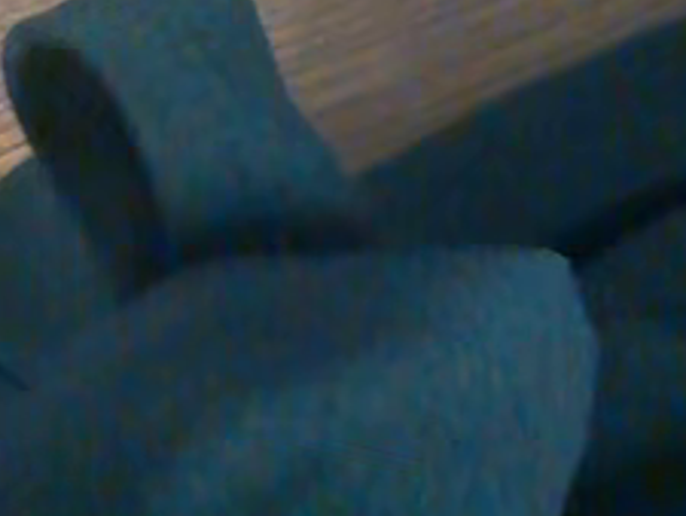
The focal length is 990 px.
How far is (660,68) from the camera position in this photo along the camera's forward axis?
0.739 ft

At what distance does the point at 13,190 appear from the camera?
21.1 cm

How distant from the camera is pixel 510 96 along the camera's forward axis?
0.737ft

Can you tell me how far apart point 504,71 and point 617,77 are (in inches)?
1.04

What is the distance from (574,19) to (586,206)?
46mm

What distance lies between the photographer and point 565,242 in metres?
0.215

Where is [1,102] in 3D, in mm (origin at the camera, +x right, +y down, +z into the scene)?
(-72, -33, 215)

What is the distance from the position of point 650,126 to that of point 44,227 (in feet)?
0.442

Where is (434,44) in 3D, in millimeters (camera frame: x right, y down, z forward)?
(21, -49, 225)

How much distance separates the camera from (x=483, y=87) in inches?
8.89

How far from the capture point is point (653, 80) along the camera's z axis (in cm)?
22.5

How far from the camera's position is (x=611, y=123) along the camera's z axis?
0.729 ft

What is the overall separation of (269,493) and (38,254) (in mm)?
143

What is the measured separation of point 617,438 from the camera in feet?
0.678

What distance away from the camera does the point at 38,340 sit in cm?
20.6

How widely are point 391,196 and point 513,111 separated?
3.5 centimetres

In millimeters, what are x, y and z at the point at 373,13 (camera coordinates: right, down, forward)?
(7, -56, 223)
